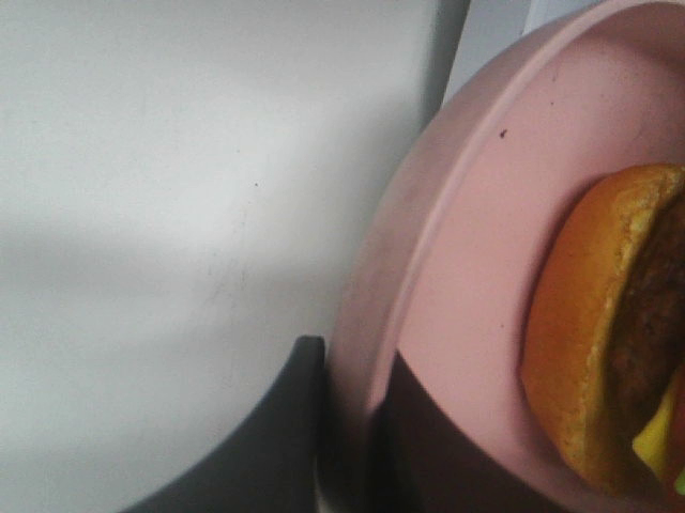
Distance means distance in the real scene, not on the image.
<question>distance from the point at 505,441 to the point at 138,308? Reply in plain English.</question>
<answer>The vector from the point at 505,441 to the point at 138,308 has a length of 11.0 cm.</answer>
<question>Is the point at 623,486 nearer the camera than the point at 138,308, or is it the reverse? Reply in plain English.</question>
<answer>From the camera's viewpoint, the closer of the point at 623,486 and the point at 138,308 is the point at 623,486.</answer>
<question>Depth to the point at 661,137, please. Reply in plain English.</question>
<answer>Seen from the camera, the point at 661,137 lies at a depth of 15.4 cm.</answer>
<question>Which is the far one, the point at 62,136 or the point at 174,487? Reply in plain English.</question>
<answer>Checking the point at 62,136 against the point at 174,487, the farther from the camera turns out to be the point at 62,136.</answer>
<question>Say the depth of the point at 647,127. Reply in plain English.</question>
<answer>The depth of the point at 647,127 is 15.0 cm.</answer>
<question>Tell me the distance from the viewpoint to the point at 505,441. Reply in plain English.</question>
<answer>The distance from the camera to the point at 505,441 is 14.3 cm.</answer>
